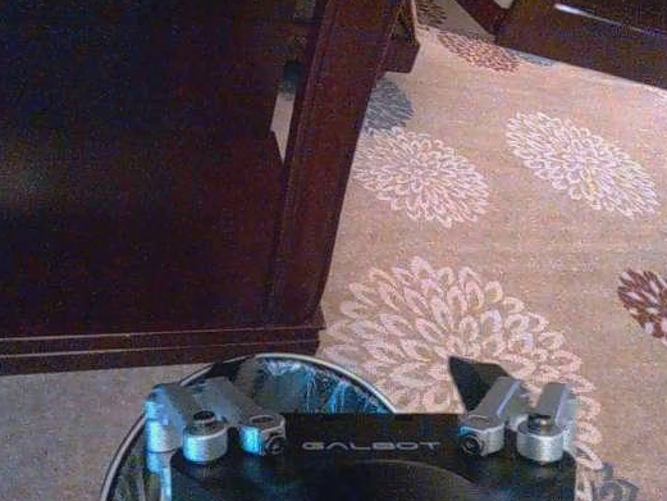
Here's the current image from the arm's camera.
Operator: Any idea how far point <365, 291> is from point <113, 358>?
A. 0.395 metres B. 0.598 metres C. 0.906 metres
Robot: A. 0.395 metres
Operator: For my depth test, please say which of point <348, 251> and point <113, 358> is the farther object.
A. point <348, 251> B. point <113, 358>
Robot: A. point <348, 251>
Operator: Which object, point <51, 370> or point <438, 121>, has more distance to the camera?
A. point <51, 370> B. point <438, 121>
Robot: B. point <438, 121>
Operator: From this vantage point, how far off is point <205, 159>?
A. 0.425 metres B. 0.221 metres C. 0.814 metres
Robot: C. 0.814 metres
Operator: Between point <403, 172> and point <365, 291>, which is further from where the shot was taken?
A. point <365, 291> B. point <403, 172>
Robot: B. point <403, 172>
